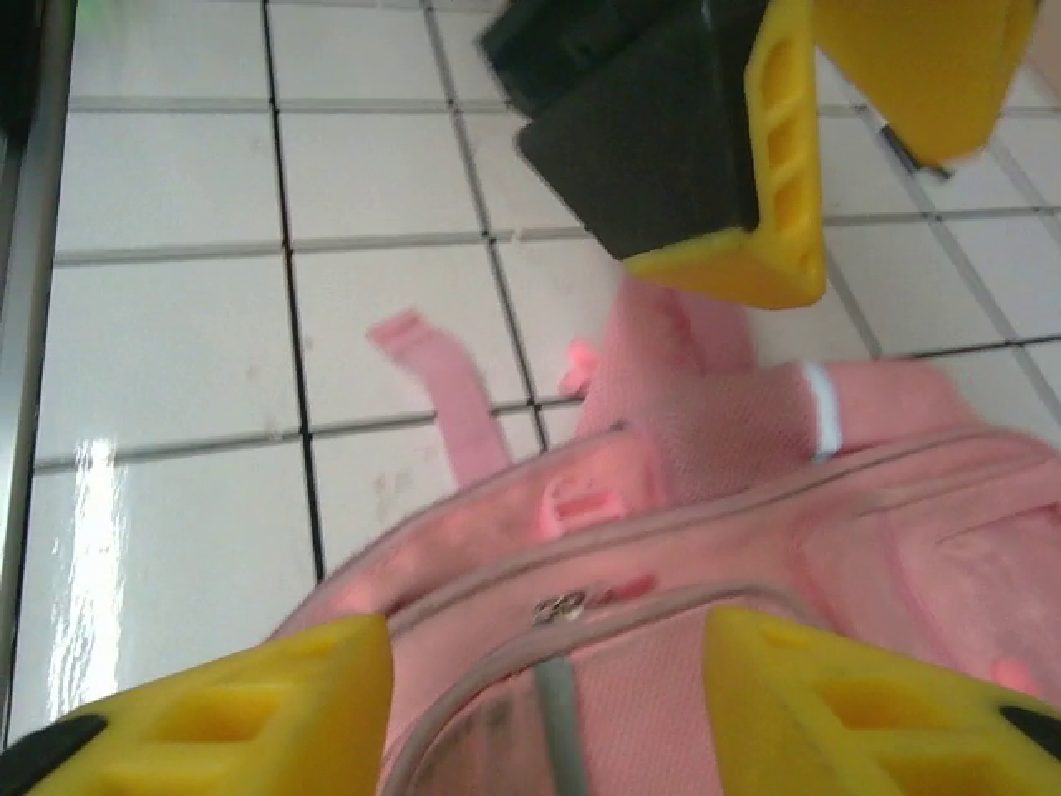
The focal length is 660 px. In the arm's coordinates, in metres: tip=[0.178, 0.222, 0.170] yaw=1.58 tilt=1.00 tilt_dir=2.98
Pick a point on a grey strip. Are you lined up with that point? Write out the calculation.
Grey strip: at (554, 675)
Spot straight below the gripper: (461, 705)
Error right in the image ≈ 0.025 m
Error up in the image ≈ 0.008 m
Image right, in the arm's axes = (cos(yaw), sin(yaw)) = (cos(1.58), sin(1.58)) = (-0.009, 1.000)
Image up, in the arm's axes = (-sin(yaw), cos(yaw)) = (-1.000, -0.009)
Move = error right * image right + error up * image up = 0.025 * (-0.009, 1.000) + 0.008 * (-1.000, -0.009) = (-0.008, 0.025) m
New position = tip + move = (0.178, 0.222) + (-0.008, 0.025) = (0.170, 0.247) m
Distance to move = sqrt((-0.008)^2 + 0.025^2) = 0.026 m
Lined up (within 0.02 m)? 0.026 >= 0.02, so no
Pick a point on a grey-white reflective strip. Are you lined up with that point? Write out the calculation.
Grey-white reflective strip: at (831, 435)
Spot straight below the gripper: (461, 705)
Error right in the image ≈ 0.153 m
Error up in the image ≈ 0.106 m
Image right, in the arm's axes = (cos(yaw), sin(yaw)) = (cos(1.58), sin(1.58)) = (-0.009, 1.000)
Image up, in the arm's axes = (-sin(yaw), cos(yaw)) = (-1.000, -0.009)
Move = error right * image right + error up * image up = 0.153 * (-0.009, 1.000) + 0.106 * (-1.000, -0.009) = (-0.107, 0.152) m
New position = tip + move = (0.178, 0.222) + (-0.107, 0.152) = (0.071, 0.374) m
Distance to move = sqrt((-0.107)^2 + 0.152^2) = 0.186 m
Lined up (within 0.02 m)? 0.186 >= 0.02, so no
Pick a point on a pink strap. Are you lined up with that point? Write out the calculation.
Pink strap: at (476, 448)
Spot straight below the gripper: (461, 705)
Error right in the image ≈ 0.012 m
Error up in the image ≈ 0.107 m
Image right, in the arm's axes = (cos(yaw), sin(yaw)) = (cos(1.58), sin(1.58)) = (-0.009, 1.000)
Image up, in the arm's axes = (-sin(yaw), cos(yaw)) = (-1.000, -0.009)
Move = error right * image right + error up * image up = 0.012 * (-0.009, 1.000) + 0.107 * (-1.000, -0.009) = (-0.107, 0.011) m
New position = tip + move = (0.178, 0.222) + (-0.107, 0.011) = (0.071, 0.233) m
Distance to move = sqrt((-0.107)^2 + 0.011^2) = 0.108 m
Lined up (within 0.02 m)? 0.108 >= 0.02, so no
